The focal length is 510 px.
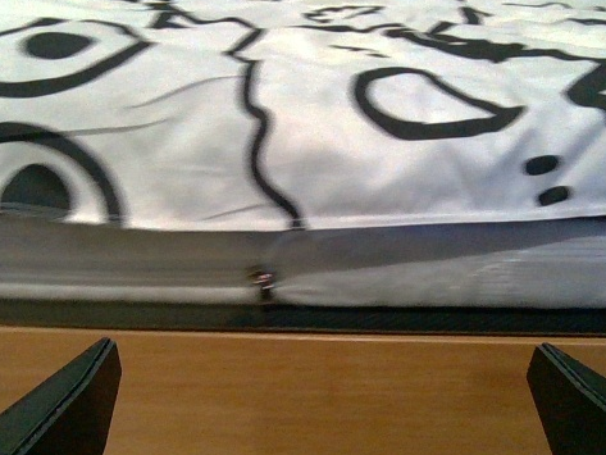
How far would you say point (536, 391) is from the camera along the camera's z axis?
98 millimetres

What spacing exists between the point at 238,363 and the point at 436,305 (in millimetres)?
115

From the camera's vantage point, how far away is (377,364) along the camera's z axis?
0.940 ft

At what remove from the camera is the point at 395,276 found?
27.2 centimetres

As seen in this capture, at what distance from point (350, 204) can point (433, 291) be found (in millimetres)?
76

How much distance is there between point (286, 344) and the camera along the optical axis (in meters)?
0.281

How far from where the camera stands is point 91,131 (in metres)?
0.237

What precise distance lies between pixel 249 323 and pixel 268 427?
0.078 m

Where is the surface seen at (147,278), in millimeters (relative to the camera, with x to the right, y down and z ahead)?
(-83, 28, 269)

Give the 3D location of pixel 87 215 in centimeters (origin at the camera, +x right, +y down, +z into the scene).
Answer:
(-10.1, -0.5, 23.6)

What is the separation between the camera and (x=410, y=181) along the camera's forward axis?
239mm

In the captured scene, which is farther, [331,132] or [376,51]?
[376,51]

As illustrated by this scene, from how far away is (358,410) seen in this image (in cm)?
30.2

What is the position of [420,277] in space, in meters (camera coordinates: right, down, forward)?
(0.062, 0.027, 0.273)

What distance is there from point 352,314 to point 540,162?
0.120m

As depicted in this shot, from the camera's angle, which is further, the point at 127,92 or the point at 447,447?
the point at 447,447

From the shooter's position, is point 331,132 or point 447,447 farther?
point 447,447

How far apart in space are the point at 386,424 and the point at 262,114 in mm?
198

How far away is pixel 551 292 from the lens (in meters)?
0.277

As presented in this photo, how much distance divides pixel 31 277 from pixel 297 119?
164 mm

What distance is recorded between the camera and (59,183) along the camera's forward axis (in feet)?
0.772
